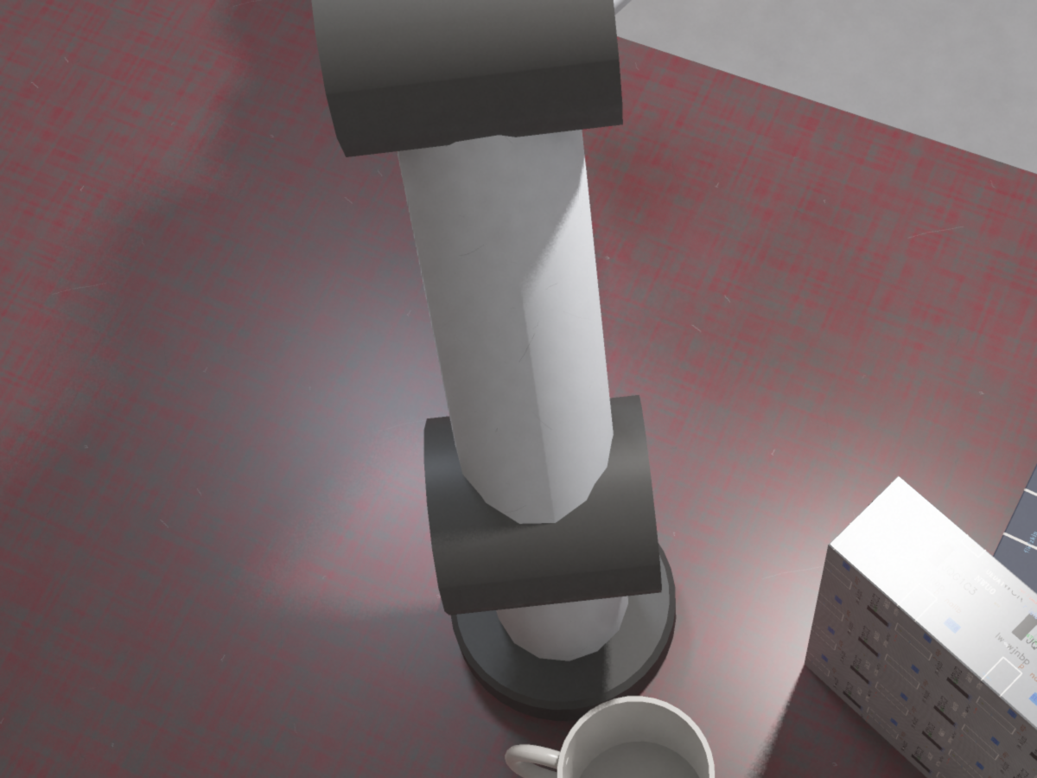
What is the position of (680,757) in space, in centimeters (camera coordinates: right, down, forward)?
(10.1, 23.0, 112.0)

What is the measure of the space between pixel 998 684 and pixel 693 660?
0.278m

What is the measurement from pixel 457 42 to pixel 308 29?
70.2cm

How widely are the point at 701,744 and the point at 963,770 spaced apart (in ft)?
0.498

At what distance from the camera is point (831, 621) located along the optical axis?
103.4 cm

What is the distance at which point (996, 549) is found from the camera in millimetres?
1126

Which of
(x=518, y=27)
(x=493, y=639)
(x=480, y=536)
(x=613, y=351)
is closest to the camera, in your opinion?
(x=518, y=27)

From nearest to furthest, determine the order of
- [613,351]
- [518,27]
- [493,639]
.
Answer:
[518,27]
[493,639]
[613,351]

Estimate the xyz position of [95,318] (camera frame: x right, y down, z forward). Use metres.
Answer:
(-0.305, -0.051, 1.295)

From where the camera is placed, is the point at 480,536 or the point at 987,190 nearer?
the point at 480,536

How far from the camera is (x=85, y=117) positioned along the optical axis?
137.1 centimetres

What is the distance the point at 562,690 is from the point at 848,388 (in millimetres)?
292

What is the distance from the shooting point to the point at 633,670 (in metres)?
1.115

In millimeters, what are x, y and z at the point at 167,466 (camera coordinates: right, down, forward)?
(-242, 53, 1240)

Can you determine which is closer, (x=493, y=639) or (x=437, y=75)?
(x=437, y=75)

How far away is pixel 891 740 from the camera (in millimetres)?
1109

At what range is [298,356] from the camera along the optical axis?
49.92 inches

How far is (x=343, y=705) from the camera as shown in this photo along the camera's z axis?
1.157 m

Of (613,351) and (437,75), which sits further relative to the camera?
(613,351)

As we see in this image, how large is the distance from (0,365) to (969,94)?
1416 mm

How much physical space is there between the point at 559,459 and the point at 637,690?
10.82 inches

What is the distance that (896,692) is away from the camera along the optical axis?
1.033 m

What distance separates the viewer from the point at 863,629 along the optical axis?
999mm
